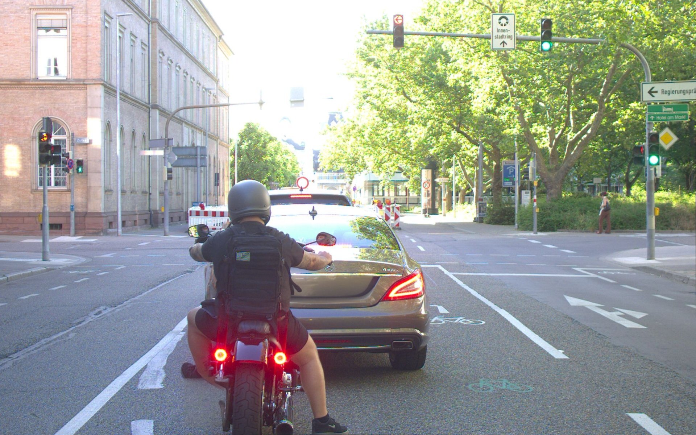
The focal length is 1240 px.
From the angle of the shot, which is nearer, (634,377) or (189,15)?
(634,377)

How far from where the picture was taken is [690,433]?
26.6 feet

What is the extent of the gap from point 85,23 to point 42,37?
175 cm

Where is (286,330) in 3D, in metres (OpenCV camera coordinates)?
(-0.34, 0.67, 7.15)

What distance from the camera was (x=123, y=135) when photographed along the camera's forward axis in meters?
51.1

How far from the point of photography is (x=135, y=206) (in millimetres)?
53541

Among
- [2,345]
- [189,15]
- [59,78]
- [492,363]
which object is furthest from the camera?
[189,15]

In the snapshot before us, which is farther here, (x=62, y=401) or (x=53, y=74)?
(x=53, y=74)

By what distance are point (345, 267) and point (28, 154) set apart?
1602 inches

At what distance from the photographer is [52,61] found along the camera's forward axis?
48.6 metres

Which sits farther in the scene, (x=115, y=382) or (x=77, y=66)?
(x=77, y=66)

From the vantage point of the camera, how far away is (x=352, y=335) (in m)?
9.55

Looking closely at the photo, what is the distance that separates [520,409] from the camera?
899cm

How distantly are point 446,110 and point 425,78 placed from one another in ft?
7.47

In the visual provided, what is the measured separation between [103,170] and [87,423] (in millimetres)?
40639

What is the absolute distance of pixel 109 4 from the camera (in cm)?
4820

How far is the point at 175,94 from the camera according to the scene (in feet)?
209

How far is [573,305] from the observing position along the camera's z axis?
58.4ft

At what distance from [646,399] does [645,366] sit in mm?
1910

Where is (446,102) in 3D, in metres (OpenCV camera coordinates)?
(5.62, -6.17, 69.66)

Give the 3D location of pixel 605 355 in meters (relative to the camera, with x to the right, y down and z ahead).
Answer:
(2.56, 1.39, 12.20)

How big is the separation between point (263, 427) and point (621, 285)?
16.4 meters

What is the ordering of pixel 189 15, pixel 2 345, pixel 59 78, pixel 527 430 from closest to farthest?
pixel 527 430
pixel 2 345
pixel 59 78
pixel 189 15
